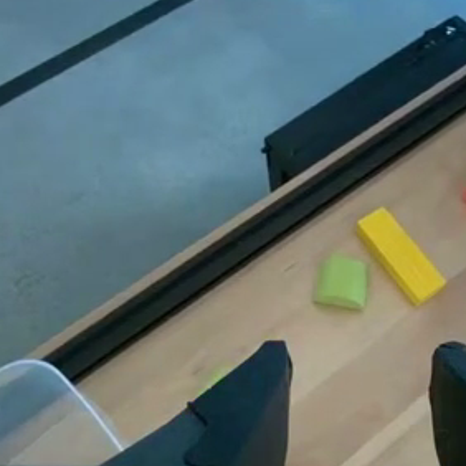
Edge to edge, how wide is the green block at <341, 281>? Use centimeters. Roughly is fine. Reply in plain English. The width across the green block at <341, 281> works out to 3 cm.
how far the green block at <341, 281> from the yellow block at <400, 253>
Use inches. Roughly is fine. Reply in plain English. Straight-line distance, the green block at <341, 281> to the yellow block at <400, 253>: 2 in.
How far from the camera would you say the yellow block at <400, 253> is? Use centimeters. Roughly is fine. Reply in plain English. From where the picture was taken, the yellow block at <400, 253> is about 37 cm away.
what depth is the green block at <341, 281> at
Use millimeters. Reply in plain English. The green block at <341, 281> has a depth from the camera of 363 mm.
